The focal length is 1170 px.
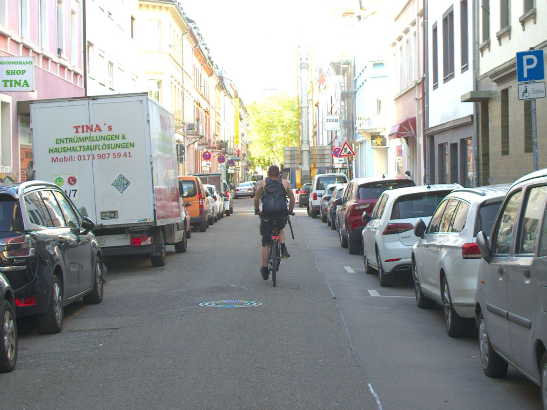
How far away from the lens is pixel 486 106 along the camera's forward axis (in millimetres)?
31507

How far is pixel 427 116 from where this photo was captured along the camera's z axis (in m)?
44.8

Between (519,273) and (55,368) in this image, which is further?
(55,368)

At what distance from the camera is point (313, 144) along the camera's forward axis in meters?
77.8

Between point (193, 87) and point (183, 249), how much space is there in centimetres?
5337

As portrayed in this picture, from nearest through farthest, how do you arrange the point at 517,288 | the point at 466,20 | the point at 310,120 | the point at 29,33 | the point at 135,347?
1. the point at 517,288
2. the point at 135,347
3. the point at 29,33
4. the point at 466,20
5. the point at 310,120

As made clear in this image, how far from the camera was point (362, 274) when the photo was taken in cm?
1938

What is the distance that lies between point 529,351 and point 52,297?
586 cm

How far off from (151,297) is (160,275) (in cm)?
429

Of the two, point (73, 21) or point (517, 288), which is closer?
point (517, 288)

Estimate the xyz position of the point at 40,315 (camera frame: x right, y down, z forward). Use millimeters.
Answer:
(-2449, 1161, 12334)

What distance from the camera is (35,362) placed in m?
10.2

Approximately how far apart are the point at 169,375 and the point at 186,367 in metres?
0.38

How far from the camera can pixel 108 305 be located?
14765 millimetres

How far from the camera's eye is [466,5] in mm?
35054

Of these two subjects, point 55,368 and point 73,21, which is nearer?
point 55,368

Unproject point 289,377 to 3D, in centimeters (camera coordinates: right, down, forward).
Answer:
(12, 132, 902)

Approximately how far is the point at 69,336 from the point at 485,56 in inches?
856

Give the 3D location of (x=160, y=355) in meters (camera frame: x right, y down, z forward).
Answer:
(-0.99, 1.30, 10.23)

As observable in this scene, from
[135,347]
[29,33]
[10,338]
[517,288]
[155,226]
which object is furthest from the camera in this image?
[29,33]

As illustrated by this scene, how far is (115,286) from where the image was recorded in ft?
58.4

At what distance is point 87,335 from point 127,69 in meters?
36.3

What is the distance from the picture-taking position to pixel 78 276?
13.3m
